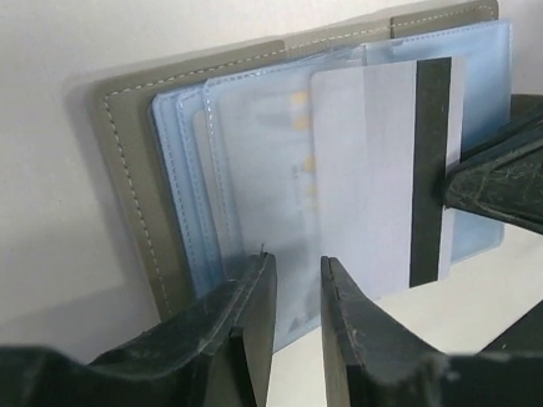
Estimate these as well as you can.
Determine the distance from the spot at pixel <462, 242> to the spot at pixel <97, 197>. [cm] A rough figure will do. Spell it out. fourteen centimetres
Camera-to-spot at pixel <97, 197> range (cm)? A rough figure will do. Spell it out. thirteen centimetres
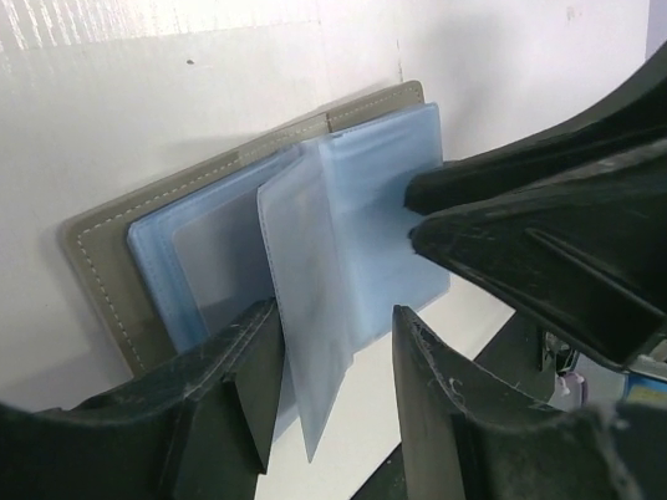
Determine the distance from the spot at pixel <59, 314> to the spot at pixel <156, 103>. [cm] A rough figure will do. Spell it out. six centimetres
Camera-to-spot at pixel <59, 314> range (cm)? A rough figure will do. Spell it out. thirteen centimetres
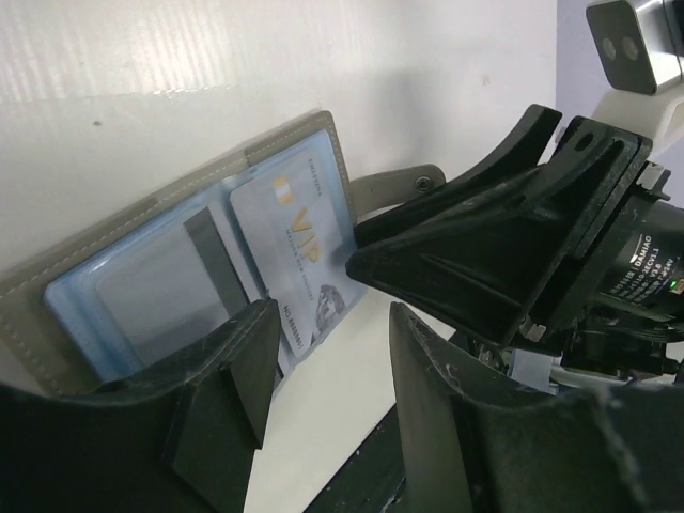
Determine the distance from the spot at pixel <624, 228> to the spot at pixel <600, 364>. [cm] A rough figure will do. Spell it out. twenty-seven centimetres
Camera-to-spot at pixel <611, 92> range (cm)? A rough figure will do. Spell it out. twenty centimetres
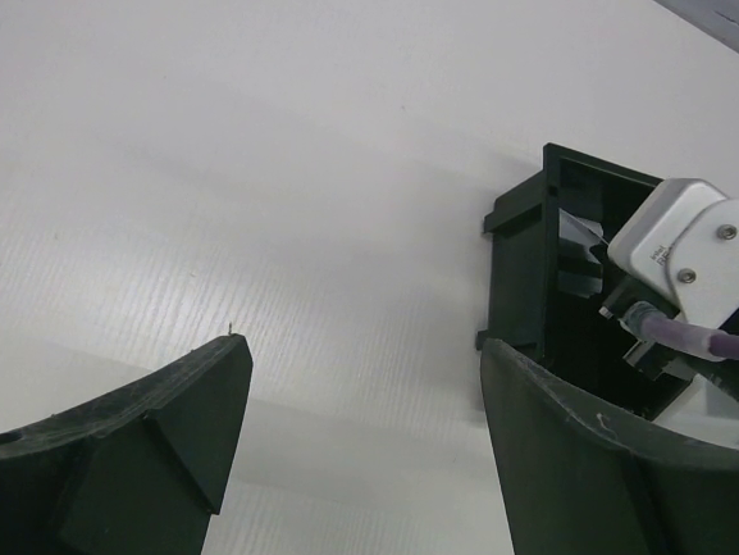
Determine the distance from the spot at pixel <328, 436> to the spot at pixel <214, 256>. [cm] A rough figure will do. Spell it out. thirteen centimetres
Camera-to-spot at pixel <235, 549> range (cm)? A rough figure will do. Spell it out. twenty-eight centimetres
